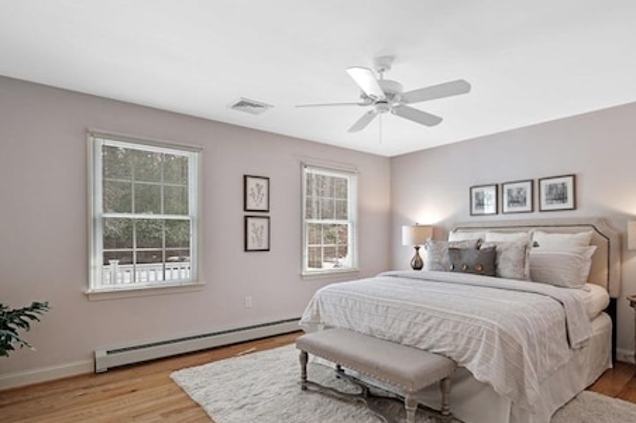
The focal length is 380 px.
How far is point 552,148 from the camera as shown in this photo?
4.00 m

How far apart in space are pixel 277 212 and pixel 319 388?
2495 millimetres

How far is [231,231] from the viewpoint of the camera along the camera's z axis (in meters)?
4.54

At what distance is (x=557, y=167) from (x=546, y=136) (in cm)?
38

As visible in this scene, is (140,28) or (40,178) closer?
(140,28)

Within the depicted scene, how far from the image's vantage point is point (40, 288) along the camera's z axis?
350 cm

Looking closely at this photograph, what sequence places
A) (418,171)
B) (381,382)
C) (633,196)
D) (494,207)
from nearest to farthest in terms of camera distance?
(381,382) → (633,196) → (494,207) → (418,171)

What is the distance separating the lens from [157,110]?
4.18m

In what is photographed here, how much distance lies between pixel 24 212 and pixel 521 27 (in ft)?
13.0

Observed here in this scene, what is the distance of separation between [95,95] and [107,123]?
0.25 meters

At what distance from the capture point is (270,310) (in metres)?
4.75

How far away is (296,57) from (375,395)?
8.25 ft

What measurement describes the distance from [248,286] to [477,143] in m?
3.36

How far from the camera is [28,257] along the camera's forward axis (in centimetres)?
348

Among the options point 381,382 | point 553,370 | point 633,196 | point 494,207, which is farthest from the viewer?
point 494,207

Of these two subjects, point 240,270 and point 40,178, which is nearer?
point 40,178

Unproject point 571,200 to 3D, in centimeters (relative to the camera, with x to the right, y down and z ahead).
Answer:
(271, -11, 379)

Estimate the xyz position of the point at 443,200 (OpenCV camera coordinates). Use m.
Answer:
(1.76, -0.14, 5.18)

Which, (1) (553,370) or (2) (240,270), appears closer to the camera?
(1) (553,370)

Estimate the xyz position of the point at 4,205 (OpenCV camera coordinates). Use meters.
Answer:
(-2.46, -0.03, 3.43)

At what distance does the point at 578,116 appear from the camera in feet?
12.4

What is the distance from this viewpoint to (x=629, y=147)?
338 cm

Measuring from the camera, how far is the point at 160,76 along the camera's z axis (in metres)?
3.36
